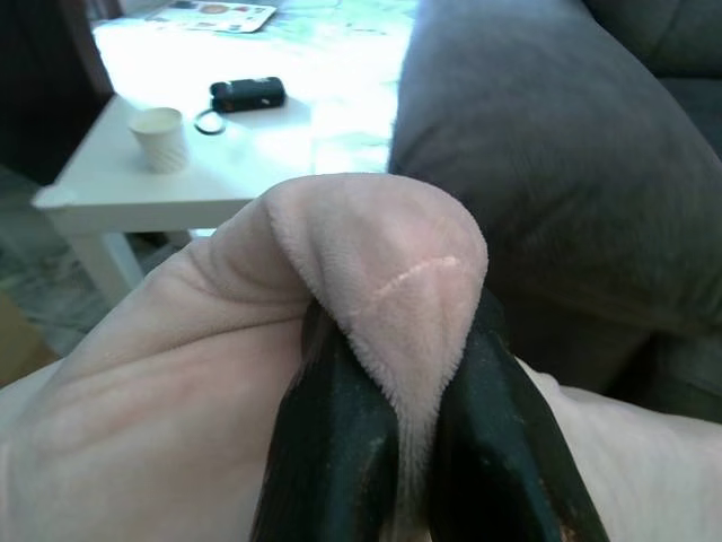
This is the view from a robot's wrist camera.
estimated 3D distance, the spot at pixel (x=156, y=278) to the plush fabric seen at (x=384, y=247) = 7.7 cm
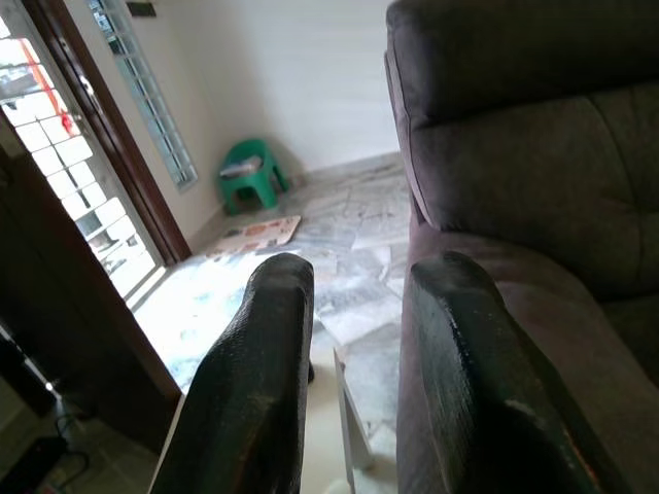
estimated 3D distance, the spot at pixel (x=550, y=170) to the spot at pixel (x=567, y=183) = 3.3 cm
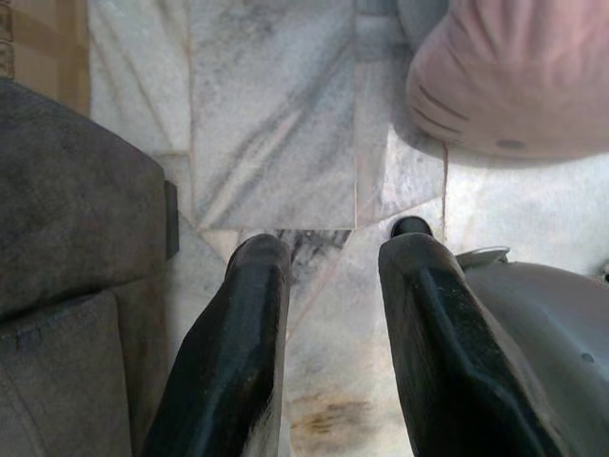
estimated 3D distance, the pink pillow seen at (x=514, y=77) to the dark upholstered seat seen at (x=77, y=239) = 46.8 cm
